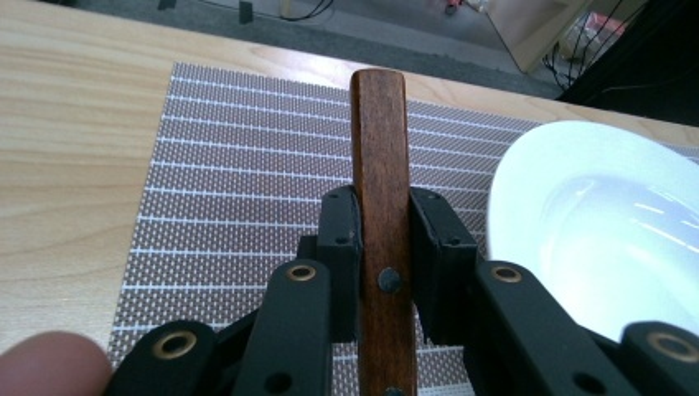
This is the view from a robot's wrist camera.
Please tell me the depth of point <493, 218> as seen from the camera.
A. 65mm
B. 130mm
Answer:
B
Which is nearer in depth, the placemat at <239, 180> or point <342, 370>?
A. the placemat at <239, 180>
B. point <342, 370>
Answer:
B
How much more remote from the camera is point <460, 139> than point <83, 73>?
A. 11mm
B. 19mm
C. 53mm
D. 32mm
Answer:
C
How far is the plate at <594, 223> from me, looking through this camera?
A. 300mm
B. 183mm
Answer:
B
